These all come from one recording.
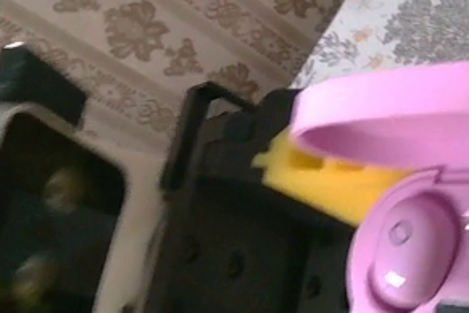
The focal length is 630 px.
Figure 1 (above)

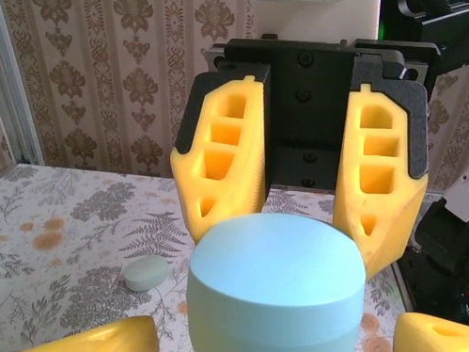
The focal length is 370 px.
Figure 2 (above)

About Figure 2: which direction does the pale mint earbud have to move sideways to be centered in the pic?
right
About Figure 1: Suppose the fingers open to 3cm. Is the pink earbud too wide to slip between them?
nope
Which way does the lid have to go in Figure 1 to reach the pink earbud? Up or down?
down
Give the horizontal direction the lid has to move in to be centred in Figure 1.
left
